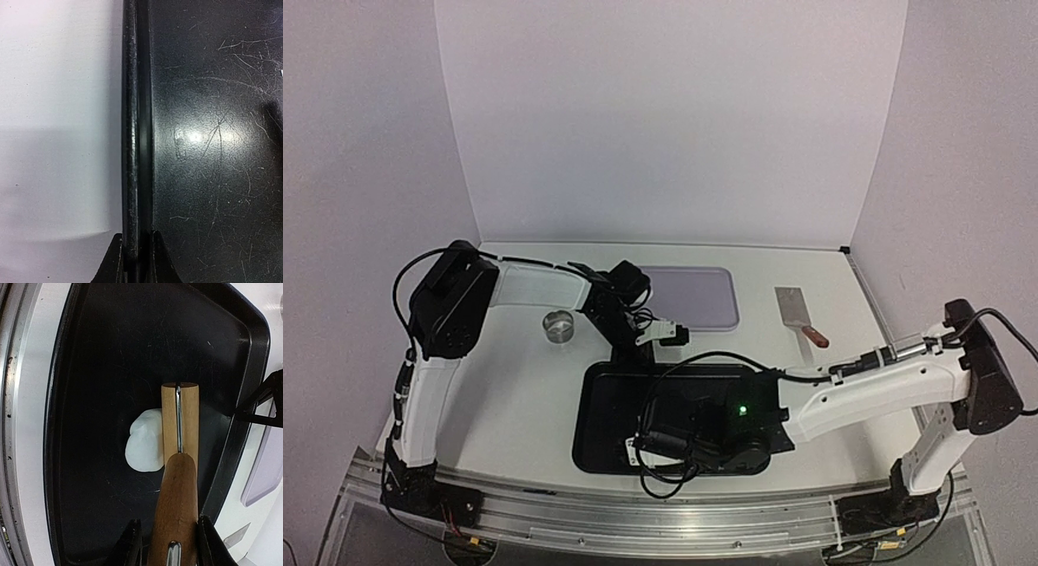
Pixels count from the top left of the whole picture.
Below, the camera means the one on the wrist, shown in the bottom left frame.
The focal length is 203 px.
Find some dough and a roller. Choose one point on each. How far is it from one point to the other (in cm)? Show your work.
Dough: pixel (143, 448), depth ≈ 17.0 cm
Roller: pixel (187, 419), depth ≈ 15.5 cm
Offset across the image ≈ 4.3 cm
Depth offset = 17.0 - 15.5 = 1.5 cm
Total distance = √(offset across the image² + depth offset²) = √(4.3² + 1.5²) = 4.6 cm
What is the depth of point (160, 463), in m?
0.182
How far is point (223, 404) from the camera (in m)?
0.246
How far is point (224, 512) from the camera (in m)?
0.357
